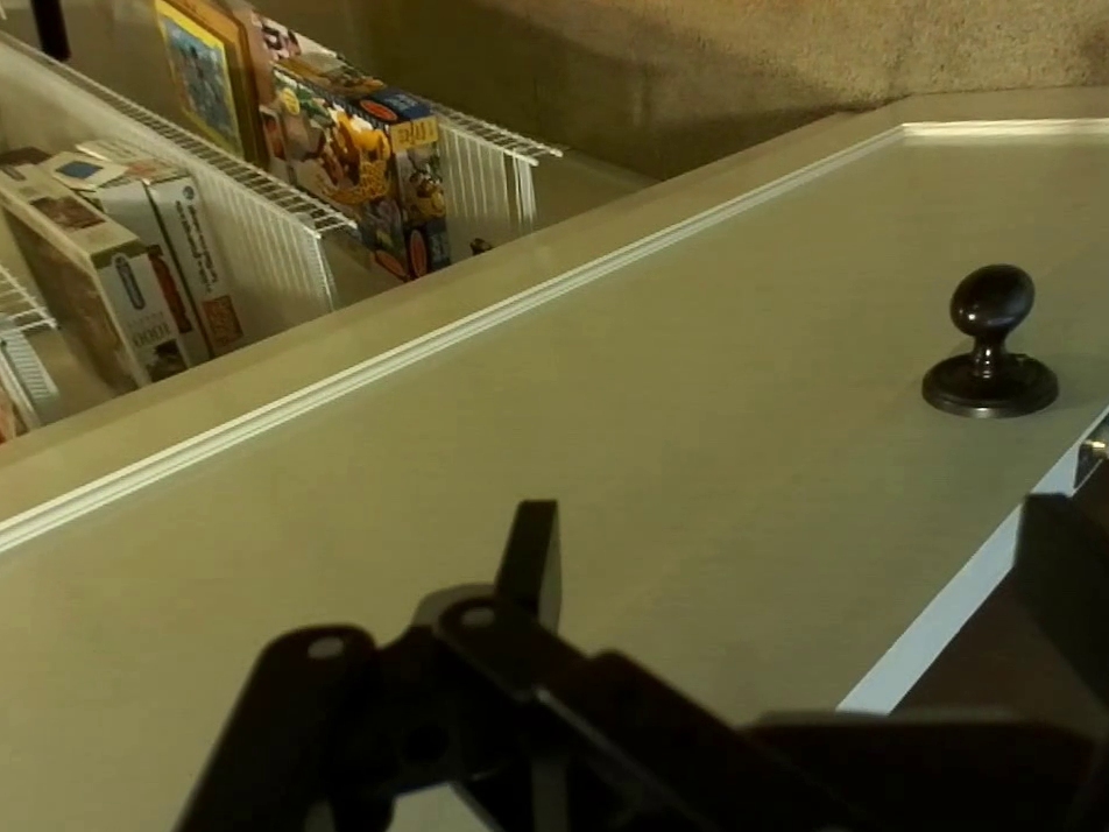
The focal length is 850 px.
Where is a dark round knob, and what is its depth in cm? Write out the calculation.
Location: (994, 293)
Endpoints: (961, 331), (1022, 270)
Size in pixels = √((1022 - 961)² + (331 - 270)²) = 86 px
Physical size ≈ 4.6 cm
Depth = focal length · physical size / size in pixels = 850 · 4.6 / 86 = 45.5 cm
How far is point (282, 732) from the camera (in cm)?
9.3
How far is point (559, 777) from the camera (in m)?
0.097
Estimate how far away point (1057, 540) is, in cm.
14.5
